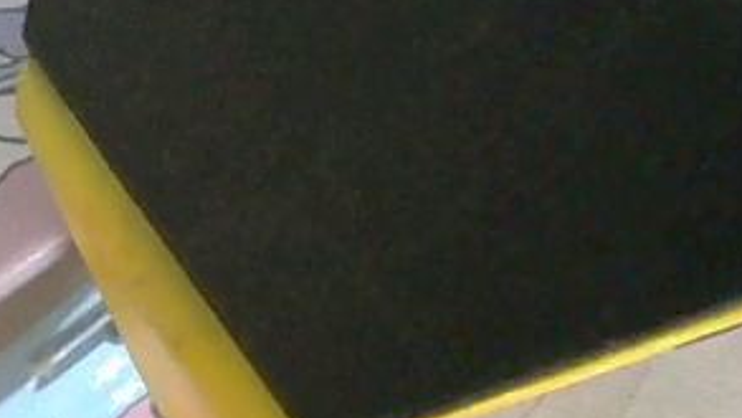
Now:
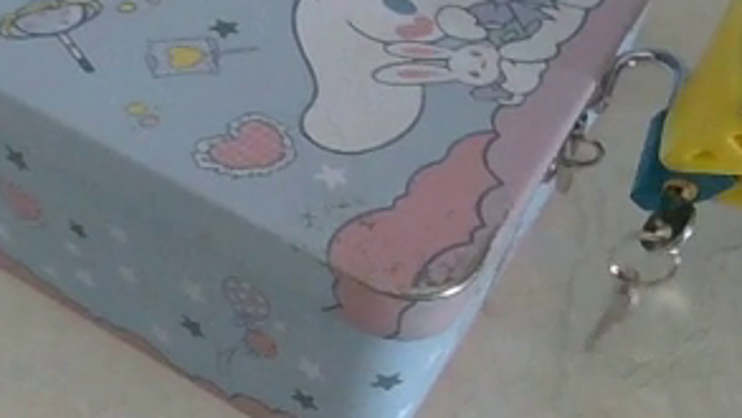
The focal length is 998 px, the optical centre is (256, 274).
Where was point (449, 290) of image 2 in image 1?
moved
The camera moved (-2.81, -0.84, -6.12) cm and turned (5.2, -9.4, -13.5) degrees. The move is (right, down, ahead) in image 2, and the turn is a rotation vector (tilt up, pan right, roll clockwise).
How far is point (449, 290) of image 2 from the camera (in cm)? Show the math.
In image 1: it moved, so can't triangulate
Depth ~ 17.6 cm
